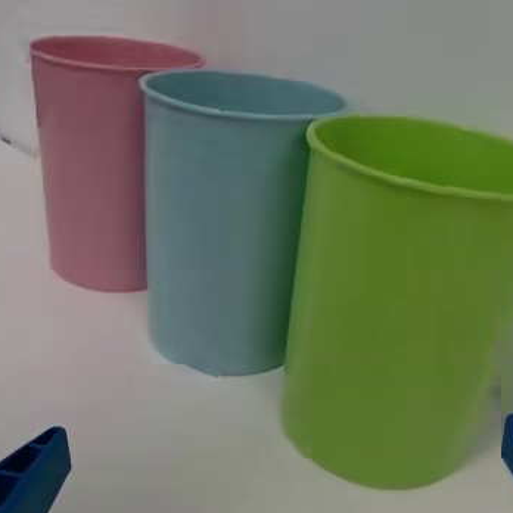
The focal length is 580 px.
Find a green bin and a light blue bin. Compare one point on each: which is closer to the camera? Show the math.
Green bin: pixel (407, 274), depth: about 32.5 cm
Light blue bin: pixel (226, 179), depth: about 40.6 cm
Compare the depths: 32.5 < 40.6
Closer: green bin
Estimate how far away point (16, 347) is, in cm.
49.1
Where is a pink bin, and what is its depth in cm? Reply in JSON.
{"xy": [89, 108], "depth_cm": 49.1}
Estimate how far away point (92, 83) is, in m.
0.481
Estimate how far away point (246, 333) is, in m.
0.475
